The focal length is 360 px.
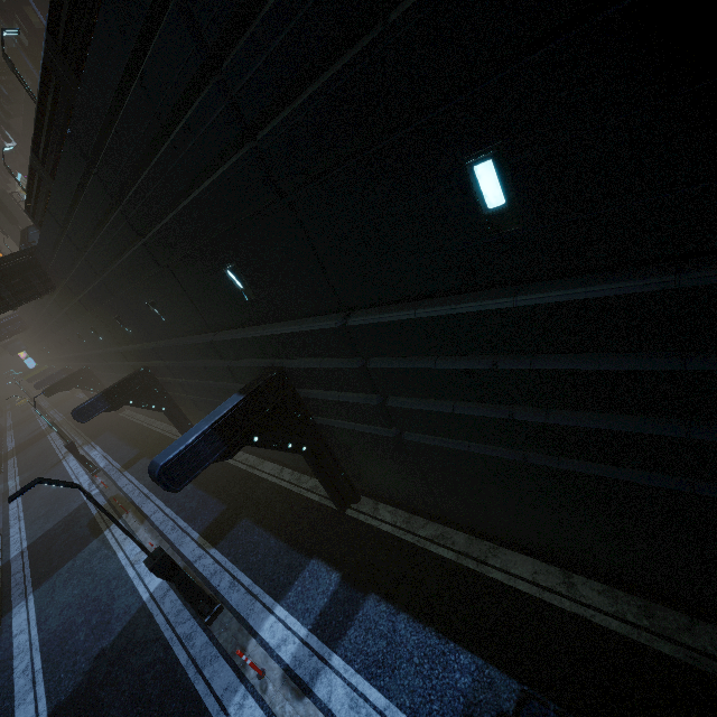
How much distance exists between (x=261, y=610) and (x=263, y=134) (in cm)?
1048

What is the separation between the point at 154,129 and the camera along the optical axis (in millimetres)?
6621

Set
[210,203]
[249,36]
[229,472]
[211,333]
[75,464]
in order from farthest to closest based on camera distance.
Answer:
1. [75,464]
2. [229,472]
3. [211,333]
4. [210,203]
5. [249,36]

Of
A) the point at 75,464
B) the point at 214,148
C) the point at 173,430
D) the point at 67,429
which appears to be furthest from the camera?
the point at 67,429

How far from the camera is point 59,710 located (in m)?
9.12

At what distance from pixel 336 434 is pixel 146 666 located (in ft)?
25.0

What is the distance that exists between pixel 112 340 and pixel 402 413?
1955 cm

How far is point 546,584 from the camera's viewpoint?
697 centimetres

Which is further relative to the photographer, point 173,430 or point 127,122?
point 173,430

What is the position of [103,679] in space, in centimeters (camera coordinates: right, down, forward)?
(-666, 839, 937)

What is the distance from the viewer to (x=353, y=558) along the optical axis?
365 inches

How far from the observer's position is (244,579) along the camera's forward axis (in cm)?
1019

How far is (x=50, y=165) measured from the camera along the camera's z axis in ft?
37.9

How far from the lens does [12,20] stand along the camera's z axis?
25.1 meters

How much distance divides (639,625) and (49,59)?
53.3ft

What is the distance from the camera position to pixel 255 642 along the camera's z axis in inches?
332

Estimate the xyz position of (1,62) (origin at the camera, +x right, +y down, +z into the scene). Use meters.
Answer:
(-31.52, -26.18, 31.67)

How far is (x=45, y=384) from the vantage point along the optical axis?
123 ft

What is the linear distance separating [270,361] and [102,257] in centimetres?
791

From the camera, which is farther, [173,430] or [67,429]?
[67,429]

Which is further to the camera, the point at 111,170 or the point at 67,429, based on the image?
the point at 67,429

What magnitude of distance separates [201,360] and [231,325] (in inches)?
133

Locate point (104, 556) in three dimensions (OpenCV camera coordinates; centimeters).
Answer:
(-1000, 780, 1413)
